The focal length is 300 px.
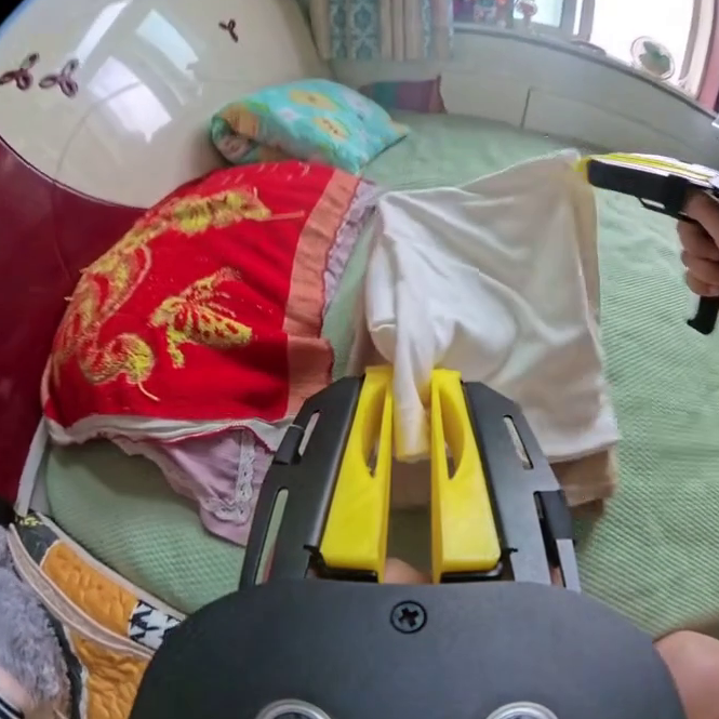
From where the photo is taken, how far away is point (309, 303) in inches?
16.75

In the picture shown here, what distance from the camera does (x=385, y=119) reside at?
90.3 cm

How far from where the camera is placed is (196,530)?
28.3 centimetres

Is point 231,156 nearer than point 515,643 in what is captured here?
No

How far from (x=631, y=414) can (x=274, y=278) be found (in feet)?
1.708

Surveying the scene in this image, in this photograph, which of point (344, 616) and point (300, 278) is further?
point (300, 278)

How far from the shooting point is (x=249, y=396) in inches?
13.51

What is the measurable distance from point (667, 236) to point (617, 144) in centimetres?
100.9

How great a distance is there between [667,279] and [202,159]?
3.695 ft

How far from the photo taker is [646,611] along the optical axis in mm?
162

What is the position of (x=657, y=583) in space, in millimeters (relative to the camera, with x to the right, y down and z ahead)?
(339, 262, 174)

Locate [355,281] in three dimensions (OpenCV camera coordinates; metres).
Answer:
(-0.009, -0.122, 0.474)

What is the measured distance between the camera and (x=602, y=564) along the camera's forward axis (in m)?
0.214

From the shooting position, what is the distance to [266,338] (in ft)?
1.180

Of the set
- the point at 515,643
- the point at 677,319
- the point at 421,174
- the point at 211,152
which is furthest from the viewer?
the point at 421,174

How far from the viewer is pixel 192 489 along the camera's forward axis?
292 millimetres

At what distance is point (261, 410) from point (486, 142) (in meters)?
1.227

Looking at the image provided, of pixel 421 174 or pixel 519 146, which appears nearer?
pixel 421 174

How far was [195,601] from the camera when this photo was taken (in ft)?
0.789

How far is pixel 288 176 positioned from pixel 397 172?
1.277 feet

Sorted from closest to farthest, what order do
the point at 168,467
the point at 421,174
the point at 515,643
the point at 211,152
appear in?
the point at 515,643 → the point at 168,467 → the point at 211,152 → the point at 421,174

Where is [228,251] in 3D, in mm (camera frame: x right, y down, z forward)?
(-183, -148, 394)

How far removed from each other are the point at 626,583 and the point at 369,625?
387 millimetres
